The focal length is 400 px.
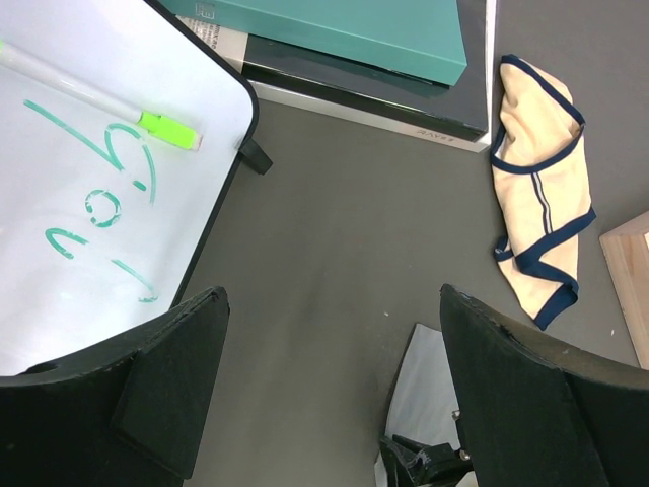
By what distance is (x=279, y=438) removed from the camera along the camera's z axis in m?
0.33

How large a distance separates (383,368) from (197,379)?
0.870 ft

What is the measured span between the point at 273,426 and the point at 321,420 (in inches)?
1.64

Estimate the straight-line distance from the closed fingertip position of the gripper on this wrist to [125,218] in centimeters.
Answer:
16.3

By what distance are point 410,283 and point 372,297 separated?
3.9cm

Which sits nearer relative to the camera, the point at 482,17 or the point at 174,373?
the point at 174,373

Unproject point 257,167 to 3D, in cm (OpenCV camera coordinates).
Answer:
(-5.6, -5.9, 30.8)

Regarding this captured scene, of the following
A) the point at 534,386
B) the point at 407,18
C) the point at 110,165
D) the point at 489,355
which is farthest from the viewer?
the point at 407,18

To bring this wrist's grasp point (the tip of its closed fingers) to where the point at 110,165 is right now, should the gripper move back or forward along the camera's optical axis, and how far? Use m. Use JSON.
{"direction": "forward", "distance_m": 0.082}

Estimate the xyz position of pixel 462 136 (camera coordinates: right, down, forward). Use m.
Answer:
(0.121, -0.098, 0.359)

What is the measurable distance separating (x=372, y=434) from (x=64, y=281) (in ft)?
0.89

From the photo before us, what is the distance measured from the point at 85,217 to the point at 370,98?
0.727 feet

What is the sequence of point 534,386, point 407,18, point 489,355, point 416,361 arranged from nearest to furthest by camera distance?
point 534,386
point 489,355
point 407,18
point 416,361

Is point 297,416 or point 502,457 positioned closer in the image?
point 502,457

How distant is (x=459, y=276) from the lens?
380mm

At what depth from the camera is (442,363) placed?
37.2cm

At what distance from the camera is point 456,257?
1.244 ft

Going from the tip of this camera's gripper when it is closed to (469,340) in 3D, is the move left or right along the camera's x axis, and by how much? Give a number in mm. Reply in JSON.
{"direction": "right", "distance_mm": 40}

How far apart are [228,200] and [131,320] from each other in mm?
115

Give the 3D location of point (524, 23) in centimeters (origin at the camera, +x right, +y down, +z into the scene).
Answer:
(20.4, -23.0, 40.9)

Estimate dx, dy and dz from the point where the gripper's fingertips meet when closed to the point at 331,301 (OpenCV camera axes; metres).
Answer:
(0.000, 0.030, 0.193)

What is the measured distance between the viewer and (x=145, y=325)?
10.4 centimetres

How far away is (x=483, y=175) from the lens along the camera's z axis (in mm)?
390

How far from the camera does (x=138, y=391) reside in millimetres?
82

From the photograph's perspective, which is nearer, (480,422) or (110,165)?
(480,422)

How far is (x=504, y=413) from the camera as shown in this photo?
0.300 ft

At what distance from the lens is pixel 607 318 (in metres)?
0.43
